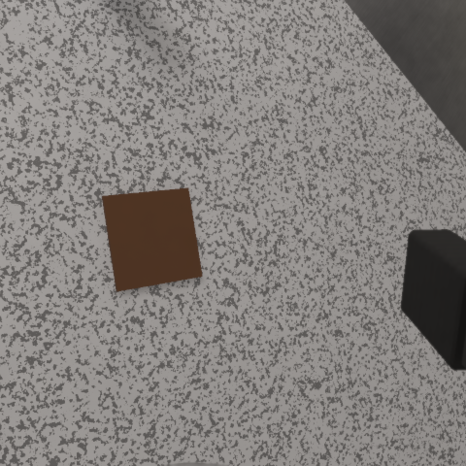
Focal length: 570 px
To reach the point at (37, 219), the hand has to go left.
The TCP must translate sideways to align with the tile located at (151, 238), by 3 cm to the left.
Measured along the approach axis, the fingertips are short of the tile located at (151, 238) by 28 cm.
